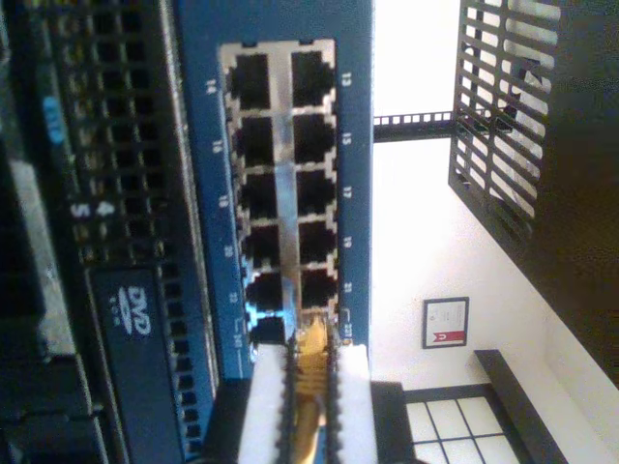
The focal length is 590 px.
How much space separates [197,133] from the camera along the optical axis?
0.460ft

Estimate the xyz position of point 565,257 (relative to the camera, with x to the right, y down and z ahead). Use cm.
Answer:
(15.8, 1.8, 37.6)

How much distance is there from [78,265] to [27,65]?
0.047 meters

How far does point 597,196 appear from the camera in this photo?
13.12 inches

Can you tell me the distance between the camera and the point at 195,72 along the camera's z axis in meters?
0.134

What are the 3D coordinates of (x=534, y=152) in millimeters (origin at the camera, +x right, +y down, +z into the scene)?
(150, -53, 410)

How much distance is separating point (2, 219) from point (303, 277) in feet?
0.244

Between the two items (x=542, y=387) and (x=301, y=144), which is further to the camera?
(x=542, y=387)

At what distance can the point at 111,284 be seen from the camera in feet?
0.471

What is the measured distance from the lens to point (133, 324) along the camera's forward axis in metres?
0.149

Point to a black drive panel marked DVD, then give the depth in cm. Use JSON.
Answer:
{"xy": [135, 310], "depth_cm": 14.8}

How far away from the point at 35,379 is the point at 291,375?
0.074m

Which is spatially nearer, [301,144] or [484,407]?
[301,144]

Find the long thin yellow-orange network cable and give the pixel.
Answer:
[308,406]

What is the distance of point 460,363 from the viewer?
5305 millimetres

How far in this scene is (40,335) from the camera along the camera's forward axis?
143 millimetres

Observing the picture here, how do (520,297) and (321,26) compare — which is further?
(520,297)

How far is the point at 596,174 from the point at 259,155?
252 millimetres

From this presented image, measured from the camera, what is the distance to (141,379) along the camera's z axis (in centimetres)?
15.6
